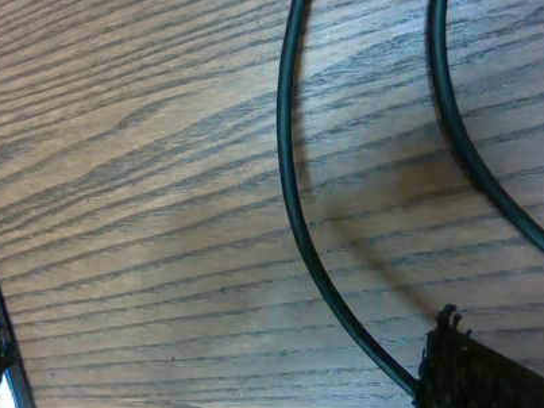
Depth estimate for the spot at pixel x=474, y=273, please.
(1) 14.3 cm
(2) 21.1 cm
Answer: (1)
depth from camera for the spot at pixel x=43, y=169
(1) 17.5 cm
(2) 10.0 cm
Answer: (1)
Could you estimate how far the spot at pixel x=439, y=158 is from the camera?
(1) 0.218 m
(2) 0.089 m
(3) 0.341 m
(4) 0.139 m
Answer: (4)
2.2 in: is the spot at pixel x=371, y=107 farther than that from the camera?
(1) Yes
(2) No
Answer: (1)
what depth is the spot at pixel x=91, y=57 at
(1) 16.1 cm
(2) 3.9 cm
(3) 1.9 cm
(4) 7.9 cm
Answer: (1)
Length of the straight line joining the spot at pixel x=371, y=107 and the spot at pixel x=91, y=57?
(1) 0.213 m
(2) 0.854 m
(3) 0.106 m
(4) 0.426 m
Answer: (3)
